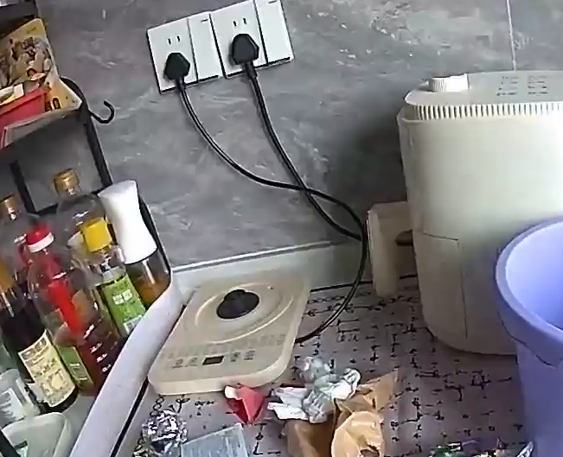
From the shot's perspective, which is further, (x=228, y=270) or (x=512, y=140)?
(x=228, y=270)

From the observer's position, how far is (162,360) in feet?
2.003

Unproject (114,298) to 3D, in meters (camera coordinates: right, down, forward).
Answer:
(-0.221, 0.082, 0.672)

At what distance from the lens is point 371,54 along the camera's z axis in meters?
0.615

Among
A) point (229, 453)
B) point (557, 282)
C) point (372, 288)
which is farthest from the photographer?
point (372, 288)

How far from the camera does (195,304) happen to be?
28.07 inches

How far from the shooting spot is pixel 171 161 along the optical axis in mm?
722

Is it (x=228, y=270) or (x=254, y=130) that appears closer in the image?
(x=254, y=130)

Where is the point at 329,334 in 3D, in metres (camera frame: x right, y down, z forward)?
(0.055, 0.124, 0.612)

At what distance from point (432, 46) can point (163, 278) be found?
0.464m

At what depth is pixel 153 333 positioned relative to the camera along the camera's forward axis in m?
0.693

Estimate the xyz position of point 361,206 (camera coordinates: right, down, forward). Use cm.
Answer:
(10.4, -3.0, 69.6)

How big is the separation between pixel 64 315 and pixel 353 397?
371mm

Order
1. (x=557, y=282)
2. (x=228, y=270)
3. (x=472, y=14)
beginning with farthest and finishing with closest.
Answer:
1. (x=228, y=270)
2. (x=472, y=14)
3. (x=557, y=282)

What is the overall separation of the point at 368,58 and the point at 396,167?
0.145 metres

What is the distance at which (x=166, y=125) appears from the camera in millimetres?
701

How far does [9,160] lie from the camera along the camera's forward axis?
53.4cm

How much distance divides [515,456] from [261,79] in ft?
1.693

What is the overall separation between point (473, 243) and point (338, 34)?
319mm

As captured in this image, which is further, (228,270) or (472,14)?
(228,270)

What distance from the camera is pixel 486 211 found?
0.427 metres

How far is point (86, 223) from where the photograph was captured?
0.654m

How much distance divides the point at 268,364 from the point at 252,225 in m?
0.247
